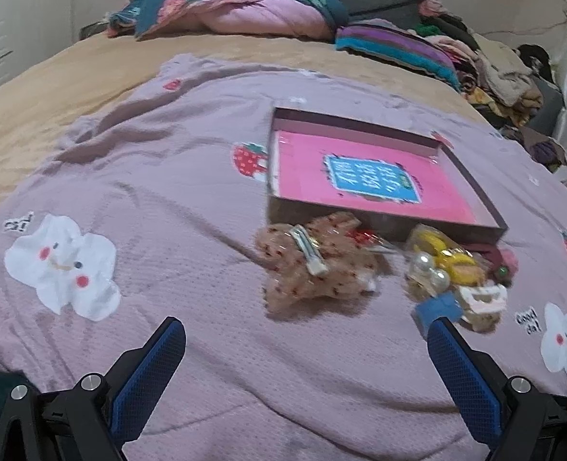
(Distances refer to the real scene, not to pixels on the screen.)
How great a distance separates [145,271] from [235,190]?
0.447 ft

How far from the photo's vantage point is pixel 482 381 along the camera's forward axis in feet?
0.204

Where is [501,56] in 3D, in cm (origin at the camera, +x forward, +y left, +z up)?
(129.6, -140.1, 117.7)

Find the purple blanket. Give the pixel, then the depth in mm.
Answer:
(160,174), 330 mm

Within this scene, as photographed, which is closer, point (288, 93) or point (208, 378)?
point (208, 378)

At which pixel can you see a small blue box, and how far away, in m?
(437, 309), 0.228 m

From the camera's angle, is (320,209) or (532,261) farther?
(532,261)

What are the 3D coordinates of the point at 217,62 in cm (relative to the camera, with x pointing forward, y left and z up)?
(63.1, 16.7, 41.1)

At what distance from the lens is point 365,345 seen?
0.217 m

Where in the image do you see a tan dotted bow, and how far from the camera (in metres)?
[319, 267], 0.212 metres

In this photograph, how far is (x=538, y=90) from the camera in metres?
1.252

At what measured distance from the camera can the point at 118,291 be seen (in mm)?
225

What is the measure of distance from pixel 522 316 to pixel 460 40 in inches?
75.35

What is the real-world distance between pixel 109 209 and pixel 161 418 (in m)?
0.216

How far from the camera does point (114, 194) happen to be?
29.5 centimetres

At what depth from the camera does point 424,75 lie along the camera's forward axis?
3.581 feet

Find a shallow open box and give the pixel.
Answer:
(483, 222)

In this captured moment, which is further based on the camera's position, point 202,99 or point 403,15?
point 403,15

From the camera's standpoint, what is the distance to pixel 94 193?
292 millimetres

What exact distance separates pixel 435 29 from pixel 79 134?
1.984 metres

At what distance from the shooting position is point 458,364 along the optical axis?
0.076m
